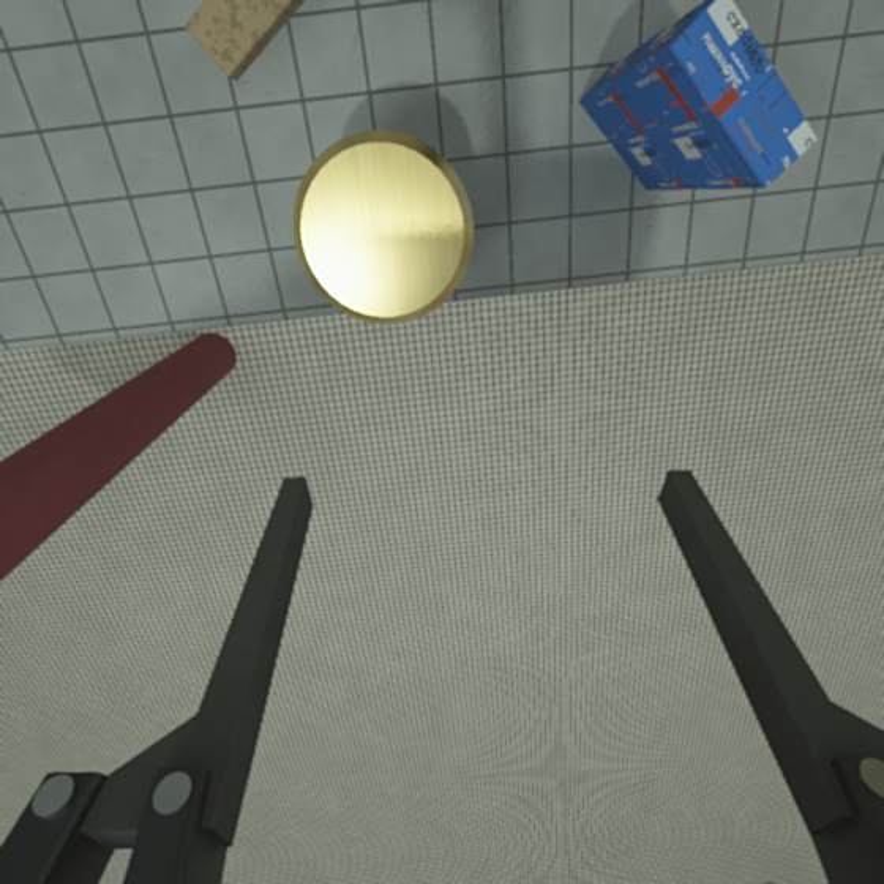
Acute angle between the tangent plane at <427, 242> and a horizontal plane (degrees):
0 deg
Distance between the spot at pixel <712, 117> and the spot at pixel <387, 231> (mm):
121mm
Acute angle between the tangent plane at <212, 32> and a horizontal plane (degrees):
0 deg
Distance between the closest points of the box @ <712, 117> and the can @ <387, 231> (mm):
79mm
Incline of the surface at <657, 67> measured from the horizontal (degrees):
90 deg
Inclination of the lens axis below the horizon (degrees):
64 deg
